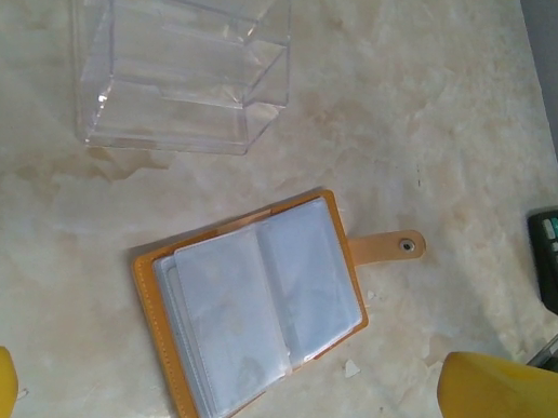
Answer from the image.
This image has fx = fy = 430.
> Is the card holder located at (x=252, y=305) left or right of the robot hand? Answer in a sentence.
Horizontally, the card holder located at (x=252, y=305) is offset from the gripper to the right.
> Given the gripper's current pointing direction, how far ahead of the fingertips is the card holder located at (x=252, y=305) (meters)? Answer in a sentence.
The along-axis distance from the fingertips to the card holder located at (x=252, y=305) works out to 0.134 metres.
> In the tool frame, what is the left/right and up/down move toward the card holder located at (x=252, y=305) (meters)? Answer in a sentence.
Move the gripper 0.015 metres to the right and 0.086 metres down.
